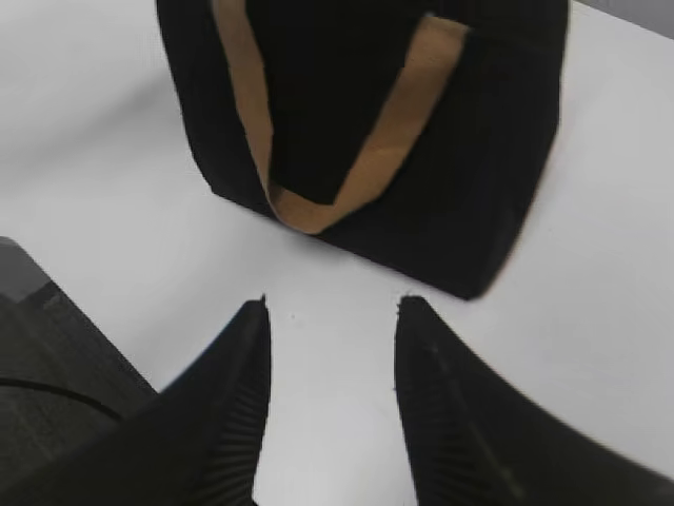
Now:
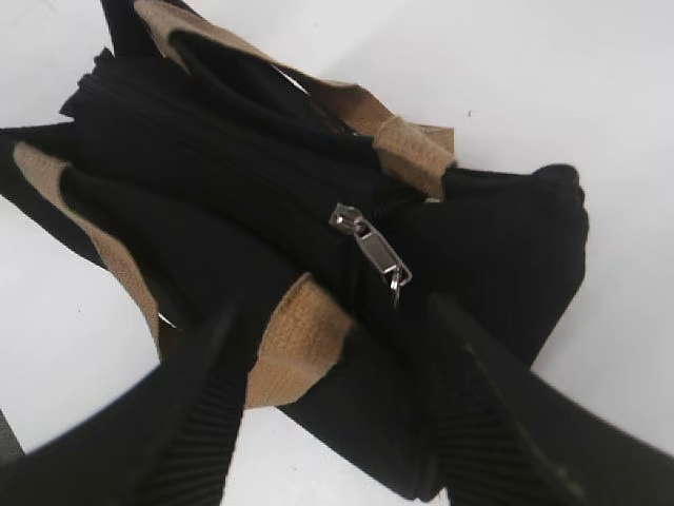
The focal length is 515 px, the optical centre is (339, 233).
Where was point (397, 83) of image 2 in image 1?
hidden
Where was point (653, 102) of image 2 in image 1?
[584, 68]
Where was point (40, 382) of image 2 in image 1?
[108, 273]
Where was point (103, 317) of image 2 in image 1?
[171, 220]
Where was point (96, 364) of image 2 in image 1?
[167, 254]
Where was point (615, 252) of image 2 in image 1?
[578, 153]
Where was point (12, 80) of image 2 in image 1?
[71, 59]
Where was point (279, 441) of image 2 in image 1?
[345, 291]
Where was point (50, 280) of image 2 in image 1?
[115, 198]
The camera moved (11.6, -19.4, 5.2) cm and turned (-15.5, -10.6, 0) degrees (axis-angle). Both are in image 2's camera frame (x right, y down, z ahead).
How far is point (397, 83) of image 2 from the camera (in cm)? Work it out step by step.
Match in image 1: hidden, so can't triangulate
Depth ~ 37.7 cm
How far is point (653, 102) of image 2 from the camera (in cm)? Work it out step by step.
Match in image 1: (584, 68)
Lens distortion: small
Corrected for the turn = (584, 68) rotated by (15.5, 10.6, 0) degrees = (765, -141)
Disparity in y = -141 - 102 = -243 px
Pixels from centre = -141 - 233 = -374 px
Depth = (focal length * move down - pixels from centre * move ahead) / disparity = (515 * (-19.4) - (-374) * 5.2) / (-243) = (-9991 - (-1944.8)) / (-243) = -8046.2 / (-243) = 33.1 cm
